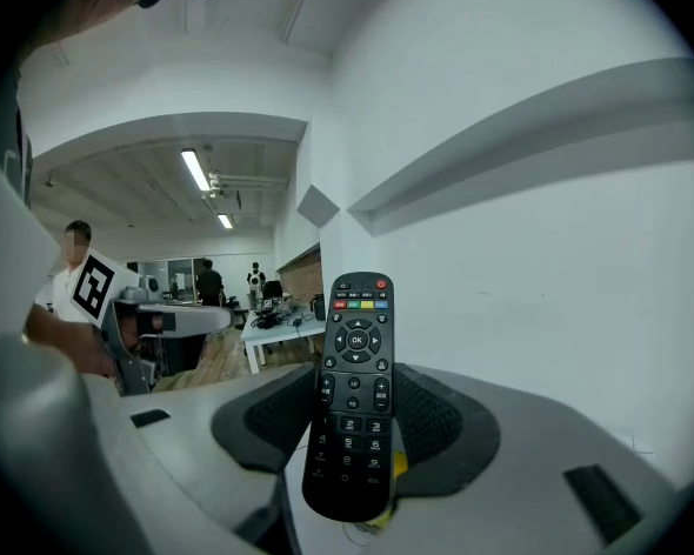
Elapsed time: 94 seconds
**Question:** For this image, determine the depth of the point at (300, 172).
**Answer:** About 109.9cm.

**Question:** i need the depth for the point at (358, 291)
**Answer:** About 11.9cm.

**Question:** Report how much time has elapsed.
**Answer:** 94 seconds have elapsed.

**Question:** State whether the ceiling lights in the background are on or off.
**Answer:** Switched on

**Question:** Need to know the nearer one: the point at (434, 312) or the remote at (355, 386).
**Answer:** The remote at (355, 386).

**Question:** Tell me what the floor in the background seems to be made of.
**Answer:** The floor looks like it is made of wood or wood-style planks.

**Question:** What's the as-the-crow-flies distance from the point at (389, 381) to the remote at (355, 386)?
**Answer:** About 2.0cm.

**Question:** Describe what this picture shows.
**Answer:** A gripper holds a black remote control with its buttons facing the camera, in a white-walled room with a table, lit ceiling lights and a few people in the background.

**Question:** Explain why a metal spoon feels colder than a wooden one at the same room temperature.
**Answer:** Metal conducts heat away from your hand faster than wood does.

